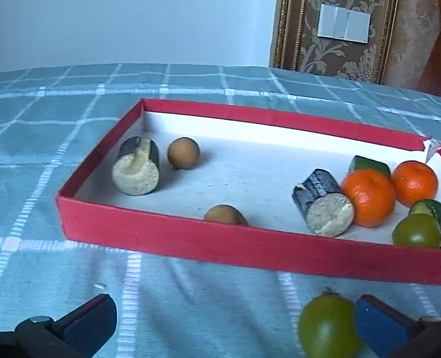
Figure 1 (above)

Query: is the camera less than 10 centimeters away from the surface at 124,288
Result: No.
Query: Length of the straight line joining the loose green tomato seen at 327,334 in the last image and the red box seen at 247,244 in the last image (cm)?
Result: 7.2 centimeters.
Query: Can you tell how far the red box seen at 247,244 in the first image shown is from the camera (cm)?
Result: 20.1 centimeters.
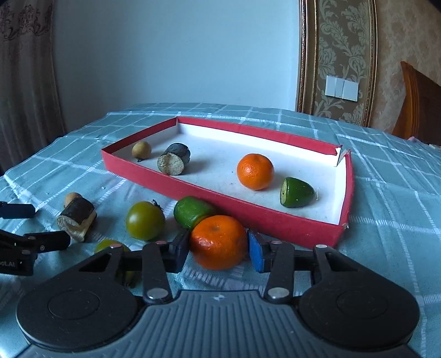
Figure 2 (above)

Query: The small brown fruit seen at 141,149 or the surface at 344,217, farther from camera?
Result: The small brown fruit seen at 141,149.
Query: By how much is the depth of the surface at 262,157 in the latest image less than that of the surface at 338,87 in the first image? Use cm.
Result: 38.7 centimeters.
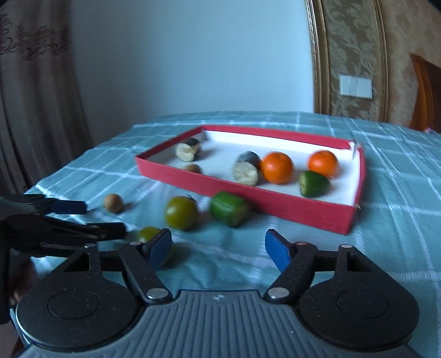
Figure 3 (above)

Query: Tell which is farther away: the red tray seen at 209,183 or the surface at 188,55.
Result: The surface at 188,55.
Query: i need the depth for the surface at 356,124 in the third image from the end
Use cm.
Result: 35.5 centimeters.
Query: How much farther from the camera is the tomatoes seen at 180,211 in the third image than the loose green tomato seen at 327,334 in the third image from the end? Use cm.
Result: 5.4 centimeters.
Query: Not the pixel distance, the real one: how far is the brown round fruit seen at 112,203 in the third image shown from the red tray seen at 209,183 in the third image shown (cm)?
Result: 12.7 centimeters.
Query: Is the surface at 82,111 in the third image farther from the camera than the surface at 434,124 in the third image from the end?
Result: Yes.
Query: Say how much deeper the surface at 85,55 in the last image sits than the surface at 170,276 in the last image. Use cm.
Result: 65.7 centimeters.
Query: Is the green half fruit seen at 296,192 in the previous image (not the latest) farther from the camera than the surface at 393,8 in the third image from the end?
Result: No.
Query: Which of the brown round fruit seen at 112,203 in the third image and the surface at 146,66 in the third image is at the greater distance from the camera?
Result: The surface at 146,66 in the third image.
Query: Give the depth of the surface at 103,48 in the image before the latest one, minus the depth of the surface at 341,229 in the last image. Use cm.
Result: 55.9 centimeters.
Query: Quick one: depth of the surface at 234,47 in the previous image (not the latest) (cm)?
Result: 73.8 centimeters.
